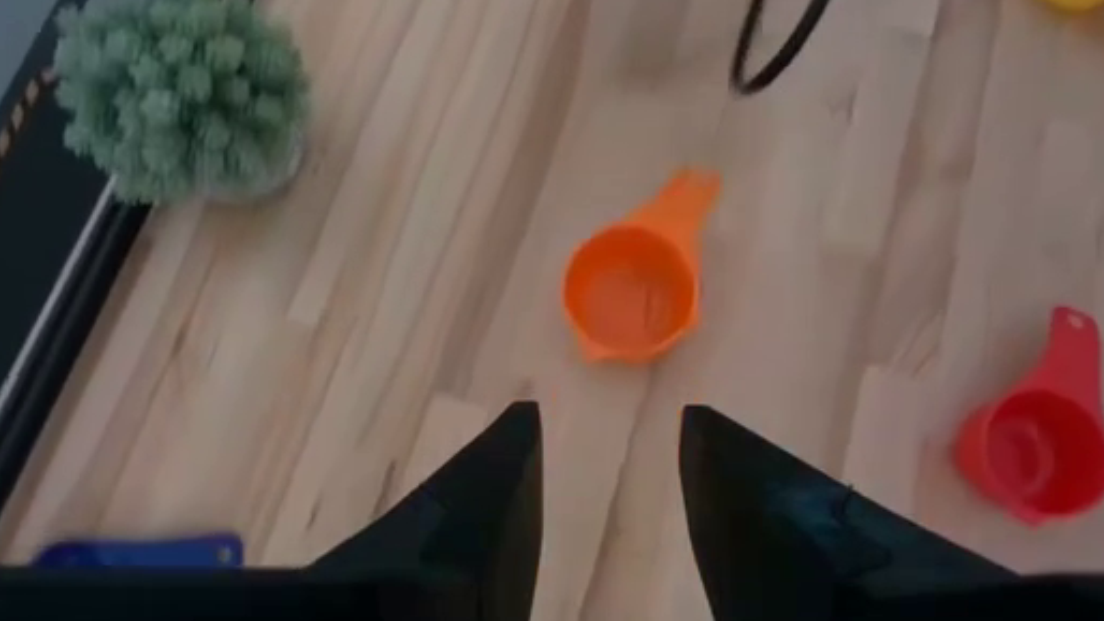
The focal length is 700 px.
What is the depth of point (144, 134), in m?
0.406
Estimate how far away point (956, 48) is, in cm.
52.9
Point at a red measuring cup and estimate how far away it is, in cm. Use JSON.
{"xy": [1036, 448], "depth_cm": 44.3}
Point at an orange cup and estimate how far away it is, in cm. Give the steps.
Pixel: (630, 293)
Edge pixels: (573, 253), (698, 274)
Span in pixels = √((698 − 573)² + (274 − 253)²) = 127 px
Actual span ≈ 8.1 cm
Depth = focal length × actual span ÷ span in pixels = 700 × 8.1 ÷ 127 = 44.6 cm
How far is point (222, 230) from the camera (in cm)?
50.8
